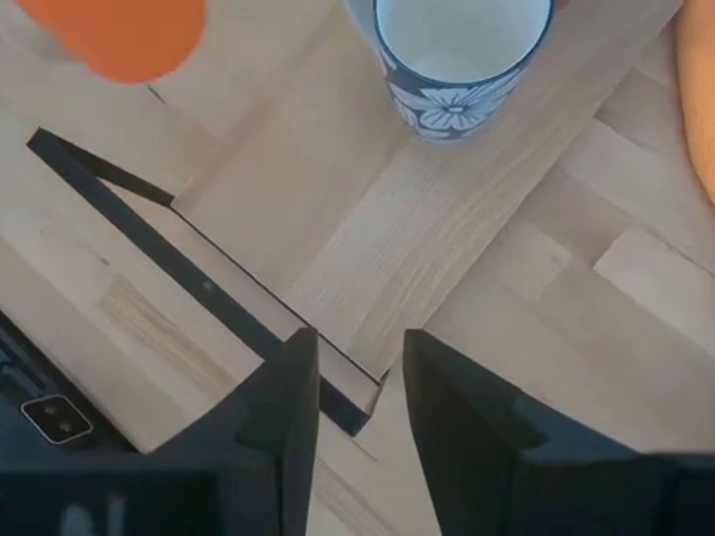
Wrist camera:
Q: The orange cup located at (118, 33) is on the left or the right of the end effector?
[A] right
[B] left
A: B
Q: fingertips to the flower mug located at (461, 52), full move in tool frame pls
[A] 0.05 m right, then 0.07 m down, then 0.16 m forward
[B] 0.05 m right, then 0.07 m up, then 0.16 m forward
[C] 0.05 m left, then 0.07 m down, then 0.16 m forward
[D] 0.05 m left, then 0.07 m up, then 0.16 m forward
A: B
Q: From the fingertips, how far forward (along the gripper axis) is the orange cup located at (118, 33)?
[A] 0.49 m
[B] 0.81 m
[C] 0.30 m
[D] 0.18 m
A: D
